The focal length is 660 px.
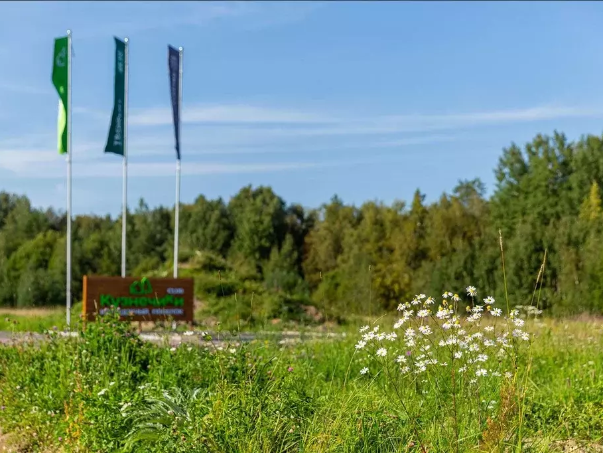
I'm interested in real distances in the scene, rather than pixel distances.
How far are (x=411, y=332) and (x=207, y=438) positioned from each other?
4.35 feet

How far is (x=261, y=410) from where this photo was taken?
4150 millimetres

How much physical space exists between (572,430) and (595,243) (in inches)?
1184

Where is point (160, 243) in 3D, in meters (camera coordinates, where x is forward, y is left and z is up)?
(44.07, 9.43, -1.13)

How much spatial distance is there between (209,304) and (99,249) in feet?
68.0

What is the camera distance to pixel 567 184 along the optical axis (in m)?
42.8

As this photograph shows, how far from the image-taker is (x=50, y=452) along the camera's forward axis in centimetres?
490

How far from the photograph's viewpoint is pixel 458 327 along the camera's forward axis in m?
4.04

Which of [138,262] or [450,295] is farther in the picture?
[138,262]

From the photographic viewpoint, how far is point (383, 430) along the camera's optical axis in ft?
13.1

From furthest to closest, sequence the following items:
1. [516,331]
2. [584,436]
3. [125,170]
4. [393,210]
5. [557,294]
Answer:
1. [393,210]
2. [557,294]
3. [125,170]
4. [584,436]
5. [516,331]

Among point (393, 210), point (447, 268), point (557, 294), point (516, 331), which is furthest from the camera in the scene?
point (393, 210)

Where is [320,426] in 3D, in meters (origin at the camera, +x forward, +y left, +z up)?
(3.98, -0.11, -1.20)

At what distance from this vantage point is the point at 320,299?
26979mm

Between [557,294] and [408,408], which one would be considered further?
[557,294]

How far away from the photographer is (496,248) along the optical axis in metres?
35.0

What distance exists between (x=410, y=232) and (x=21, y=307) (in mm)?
23353

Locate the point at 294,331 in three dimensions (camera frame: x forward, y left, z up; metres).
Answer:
(11.10, 0.11, -1.77)

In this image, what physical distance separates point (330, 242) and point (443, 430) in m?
40.8

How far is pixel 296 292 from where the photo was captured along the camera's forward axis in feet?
109

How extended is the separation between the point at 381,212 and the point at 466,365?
4138cm

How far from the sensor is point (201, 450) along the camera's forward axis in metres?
3.76
